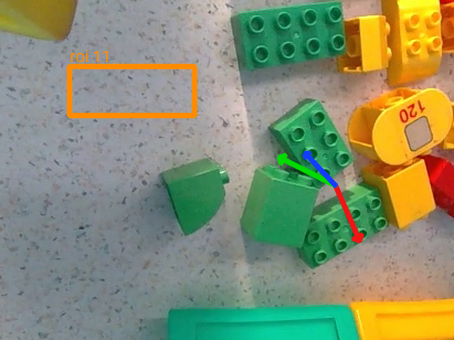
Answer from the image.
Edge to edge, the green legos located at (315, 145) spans 0.03 m.
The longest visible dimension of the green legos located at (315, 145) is 0.05 m.
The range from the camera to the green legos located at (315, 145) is 0.27 m.
